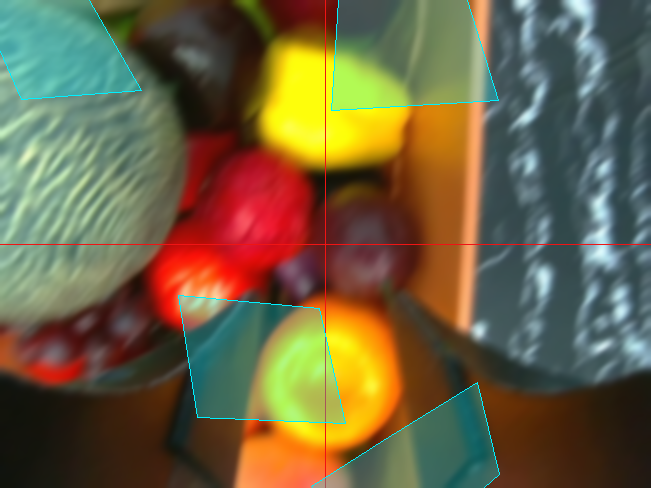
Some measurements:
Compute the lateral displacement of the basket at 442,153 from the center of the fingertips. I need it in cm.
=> right: 5.7 centimeters
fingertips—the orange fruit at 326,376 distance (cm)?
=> about 7.1 centimeters
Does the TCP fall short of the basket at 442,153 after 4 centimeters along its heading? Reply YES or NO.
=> YES
